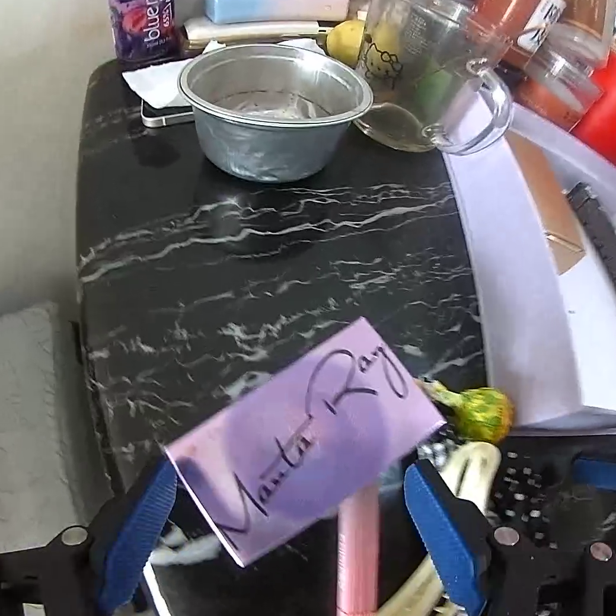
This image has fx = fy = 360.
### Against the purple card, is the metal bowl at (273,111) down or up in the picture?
Up

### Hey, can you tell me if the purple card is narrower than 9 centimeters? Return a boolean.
True

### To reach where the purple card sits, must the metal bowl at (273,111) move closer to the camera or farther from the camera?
Closer

